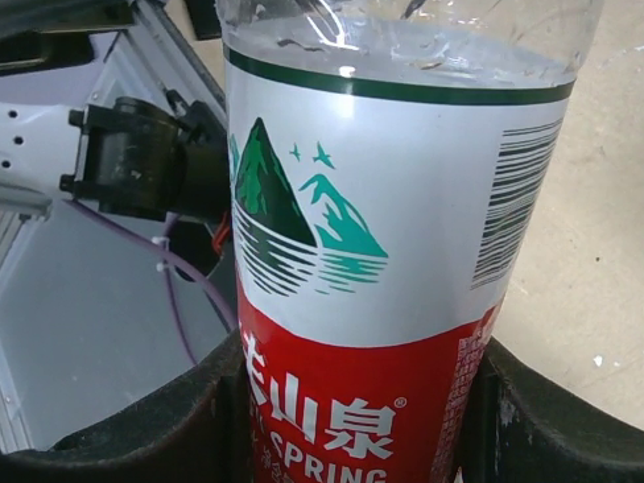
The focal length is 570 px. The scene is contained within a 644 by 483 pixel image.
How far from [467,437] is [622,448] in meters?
0.047

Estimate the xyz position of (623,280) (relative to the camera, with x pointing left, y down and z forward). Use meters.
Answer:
(-0.174, 0.022, 0.315)

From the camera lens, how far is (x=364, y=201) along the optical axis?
0.076 metres

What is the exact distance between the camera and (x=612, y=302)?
1.040 ft

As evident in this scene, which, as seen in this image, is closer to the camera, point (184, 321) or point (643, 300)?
point (643, 300)

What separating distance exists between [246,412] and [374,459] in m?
0.025

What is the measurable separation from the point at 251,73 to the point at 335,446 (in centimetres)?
6.1

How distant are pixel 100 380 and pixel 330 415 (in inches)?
24.68

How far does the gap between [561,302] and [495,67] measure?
30.0cm

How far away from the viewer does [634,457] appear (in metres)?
0.059

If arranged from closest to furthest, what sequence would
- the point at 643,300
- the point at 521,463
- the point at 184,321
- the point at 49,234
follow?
1. the point at 521,463
2. the point at 643,300
3. the point at 184,321
4. the point at 49,234

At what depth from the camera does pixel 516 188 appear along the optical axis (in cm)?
8.0

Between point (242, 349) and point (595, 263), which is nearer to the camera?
point (242, 349)

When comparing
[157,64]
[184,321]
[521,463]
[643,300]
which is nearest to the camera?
[521,463]

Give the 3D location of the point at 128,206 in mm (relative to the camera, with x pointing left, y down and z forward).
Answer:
(142, -25, 434)

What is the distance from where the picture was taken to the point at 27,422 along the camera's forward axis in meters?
0.761

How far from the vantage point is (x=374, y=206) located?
76mm

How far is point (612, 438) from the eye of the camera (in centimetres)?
6.8

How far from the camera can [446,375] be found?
0.093m

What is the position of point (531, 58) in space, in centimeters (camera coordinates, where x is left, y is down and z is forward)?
(-2.7, -2.3, 7.2)

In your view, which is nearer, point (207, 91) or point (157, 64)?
point (207, 91)

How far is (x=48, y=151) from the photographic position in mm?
409
